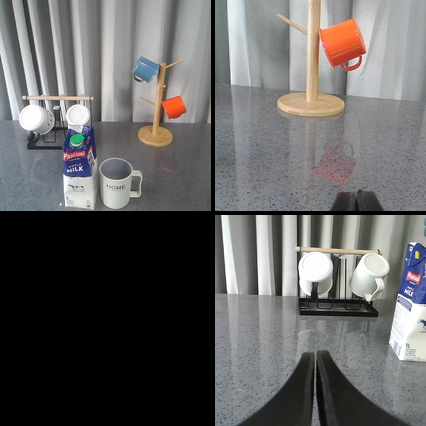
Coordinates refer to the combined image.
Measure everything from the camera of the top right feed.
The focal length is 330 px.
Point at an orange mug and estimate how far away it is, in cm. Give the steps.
Pixel: (342, 43)
Endpoints: (325, 52), (363, 40)
Size in pixels = sqrt((363 - 325)^2 + (52 - 40)^2) = 40 px
Real size ≈ 7.0 cm
Depth = focal length * real size / size in pixels = 330 * 7.0 / 40 = 57.8 cm
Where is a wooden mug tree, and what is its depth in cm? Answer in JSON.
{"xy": [311, 103], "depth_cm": 63.5}
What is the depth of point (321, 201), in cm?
35.0
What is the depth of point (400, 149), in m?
0.494
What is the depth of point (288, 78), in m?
0.781
